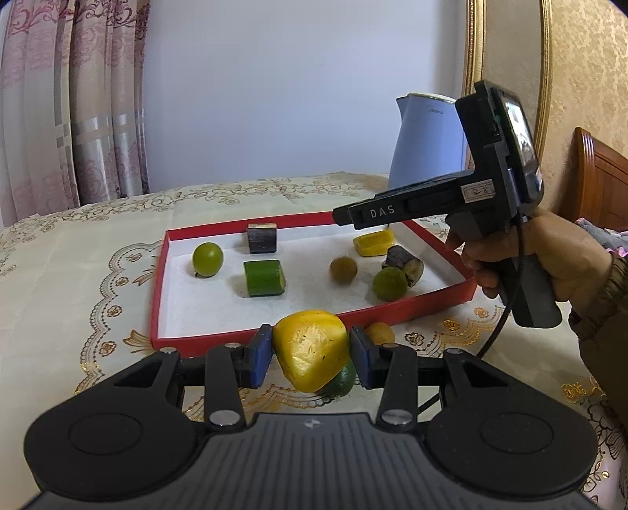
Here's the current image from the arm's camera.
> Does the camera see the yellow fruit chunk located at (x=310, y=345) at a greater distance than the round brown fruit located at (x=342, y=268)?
no
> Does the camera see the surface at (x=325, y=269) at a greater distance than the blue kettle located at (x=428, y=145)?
no
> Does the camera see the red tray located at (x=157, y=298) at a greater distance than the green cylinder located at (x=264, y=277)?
no
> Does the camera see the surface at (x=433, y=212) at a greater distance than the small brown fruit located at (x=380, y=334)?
no
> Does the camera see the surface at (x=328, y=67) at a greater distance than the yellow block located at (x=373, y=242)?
yes
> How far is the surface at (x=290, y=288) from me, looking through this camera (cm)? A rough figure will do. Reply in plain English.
The surface at (x=290, y=288) sits 29 cm from the camera.
